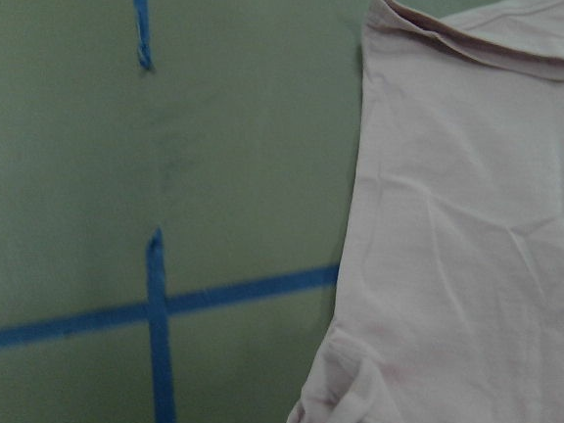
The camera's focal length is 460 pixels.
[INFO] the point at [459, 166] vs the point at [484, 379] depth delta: 1.4 inches
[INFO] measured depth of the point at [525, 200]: 9.6 inches
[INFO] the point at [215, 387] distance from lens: 8.6 inches
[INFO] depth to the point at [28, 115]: 11.0 inches
